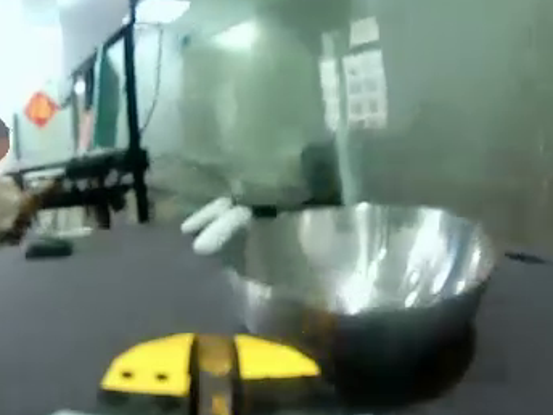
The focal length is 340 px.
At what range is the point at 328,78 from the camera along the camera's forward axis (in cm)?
66.1

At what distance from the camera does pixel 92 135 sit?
0.700 m

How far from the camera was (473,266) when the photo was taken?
0.712 feet

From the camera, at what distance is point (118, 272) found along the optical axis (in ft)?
1.409

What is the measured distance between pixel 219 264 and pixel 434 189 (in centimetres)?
37.8

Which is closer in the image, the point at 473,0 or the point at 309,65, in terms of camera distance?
the point at 473,0

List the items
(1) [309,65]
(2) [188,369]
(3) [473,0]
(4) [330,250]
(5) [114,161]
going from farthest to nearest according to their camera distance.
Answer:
(5) [114,161]
(1) [309,65]
(3) [473,0]
(4) [330,250]
(2) [188,369]

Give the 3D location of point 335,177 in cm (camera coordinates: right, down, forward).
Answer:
(12.8, -6.2, 72.3)

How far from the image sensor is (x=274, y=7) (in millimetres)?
709

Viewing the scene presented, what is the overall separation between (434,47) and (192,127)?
872mm

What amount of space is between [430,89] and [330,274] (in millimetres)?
385

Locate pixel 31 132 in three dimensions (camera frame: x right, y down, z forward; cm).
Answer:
(-275.5, -82.9, 304.4)

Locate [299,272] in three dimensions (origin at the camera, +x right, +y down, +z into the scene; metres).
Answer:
(0.021, 0.056, 0.292)

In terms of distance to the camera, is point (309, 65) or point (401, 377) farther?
point (309, 65)

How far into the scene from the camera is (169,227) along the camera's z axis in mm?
676

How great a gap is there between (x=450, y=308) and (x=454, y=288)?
0.092 metres

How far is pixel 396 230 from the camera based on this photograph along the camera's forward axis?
0.984 ft

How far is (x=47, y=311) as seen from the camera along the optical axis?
30.1 centimetres

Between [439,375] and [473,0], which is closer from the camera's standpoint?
[439,375]

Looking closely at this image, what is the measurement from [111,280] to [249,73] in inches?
25.53

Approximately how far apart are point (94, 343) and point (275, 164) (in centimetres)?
66.1

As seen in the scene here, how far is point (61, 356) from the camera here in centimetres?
22.7

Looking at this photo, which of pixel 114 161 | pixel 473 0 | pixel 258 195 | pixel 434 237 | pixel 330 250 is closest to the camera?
pixel 434 237
